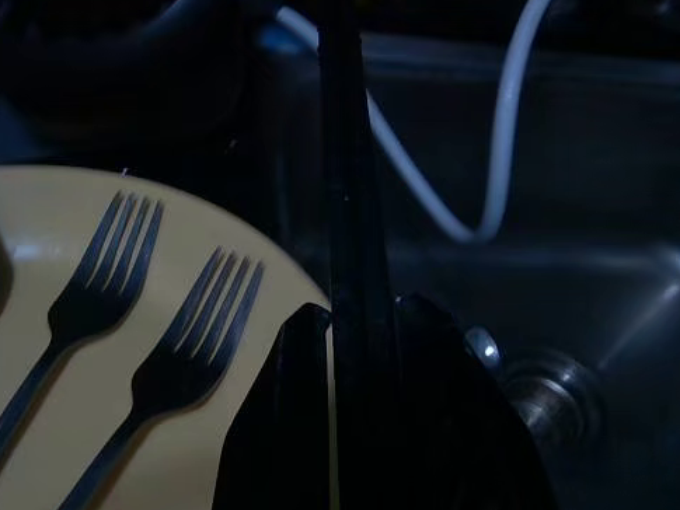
Tell me the distance from the viewpoint to the thin dark utensil seen at (x=345, y=188).
0.114 meters
Checking: how far is the point at (x=628, y=367) from my camera right now?
0.508 meters
how far away is the point at (x=38, y=303) from the camera in this shot
0.179 meters
